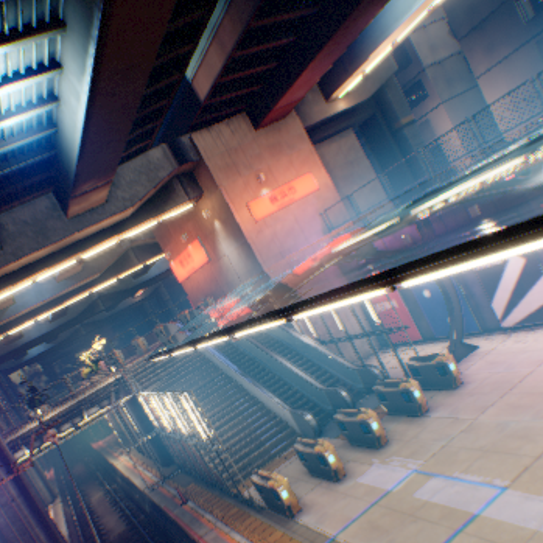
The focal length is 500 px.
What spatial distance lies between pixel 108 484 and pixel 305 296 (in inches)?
798

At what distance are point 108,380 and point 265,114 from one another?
16.4m

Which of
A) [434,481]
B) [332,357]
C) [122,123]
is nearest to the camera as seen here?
[434,481]

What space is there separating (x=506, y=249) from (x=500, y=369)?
16286 mm

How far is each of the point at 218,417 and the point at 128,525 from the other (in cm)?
867

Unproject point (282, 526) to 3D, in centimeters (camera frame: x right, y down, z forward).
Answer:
(35, 798, 1461)

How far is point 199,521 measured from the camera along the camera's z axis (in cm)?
1770

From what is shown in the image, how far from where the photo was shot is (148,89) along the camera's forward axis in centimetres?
2000

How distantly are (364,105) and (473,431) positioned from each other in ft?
81.4

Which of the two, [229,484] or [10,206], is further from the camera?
[10,206]

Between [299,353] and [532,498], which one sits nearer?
[532,498]

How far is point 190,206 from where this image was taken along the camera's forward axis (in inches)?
1129

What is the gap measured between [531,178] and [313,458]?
1020cm

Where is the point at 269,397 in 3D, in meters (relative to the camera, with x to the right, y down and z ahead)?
(-0.12, 5.87, 22.45)

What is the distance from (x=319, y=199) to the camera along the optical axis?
29480mm

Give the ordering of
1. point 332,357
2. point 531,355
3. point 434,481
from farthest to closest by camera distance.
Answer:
point 332,357 > point 531,355 > point 434,481

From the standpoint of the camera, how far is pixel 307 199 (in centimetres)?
2911

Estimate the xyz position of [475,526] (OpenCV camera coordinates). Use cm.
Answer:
(451, 571, 1089)

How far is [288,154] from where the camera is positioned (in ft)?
95.9

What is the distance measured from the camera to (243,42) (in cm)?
2225

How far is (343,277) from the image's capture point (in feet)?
95.3

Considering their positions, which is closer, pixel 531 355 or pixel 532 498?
pixel 532 498

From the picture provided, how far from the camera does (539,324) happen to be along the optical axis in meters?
20.8
